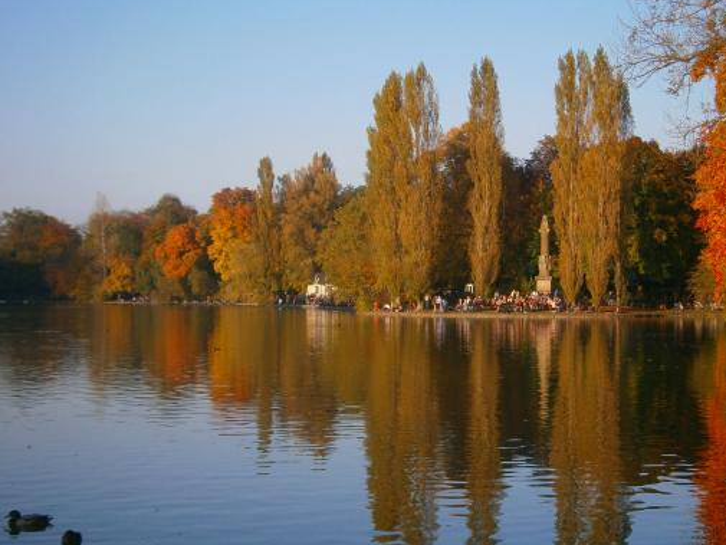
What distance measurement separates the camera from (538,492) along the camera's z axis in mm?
10346

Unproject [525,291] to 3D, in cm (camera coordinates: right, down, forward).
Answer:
(1025, 118, 6049)

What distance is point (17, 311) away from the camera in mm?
74117

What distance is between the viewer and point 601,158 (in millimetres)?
51185

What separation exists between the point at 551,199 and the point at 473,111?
343 inches

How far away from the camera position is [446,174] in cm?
6255

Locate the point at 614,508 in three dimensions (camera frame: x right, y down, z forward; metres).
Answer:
(2.55, 2.39, 9.63)

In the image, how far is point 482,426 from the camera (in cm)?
1478

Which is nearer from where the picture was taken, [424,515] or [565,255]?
[424,515]

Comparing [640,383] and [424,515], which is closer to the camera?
[424,515]

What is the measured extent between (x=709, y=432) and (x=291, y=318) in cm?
4401

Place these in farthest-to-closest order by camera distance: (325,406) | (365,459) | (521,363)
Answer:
(521,363) → (325,406) → (365,459)

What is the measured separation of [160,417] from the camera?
53.4ft

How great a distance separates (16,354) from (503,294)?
3786 centimetres

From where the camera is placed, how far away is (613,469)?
452 inches

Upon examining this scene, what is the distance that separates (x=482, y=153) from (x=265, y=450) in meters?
44.4

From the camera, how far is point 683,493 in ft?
33.6

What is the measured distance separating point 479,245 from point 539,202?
8632 millimetres

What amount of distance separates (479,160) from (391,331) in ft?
59.9

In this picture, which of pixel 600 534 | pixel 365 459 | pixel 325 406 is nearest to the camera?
pixel 600 534

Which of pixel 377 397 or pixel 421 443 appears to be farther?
pixel 377 397

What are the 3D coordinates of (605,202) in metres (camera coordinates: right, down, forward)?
(12.94, -3.76, 51.07)

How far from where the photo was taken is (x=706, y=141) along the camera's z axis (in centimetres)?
2102
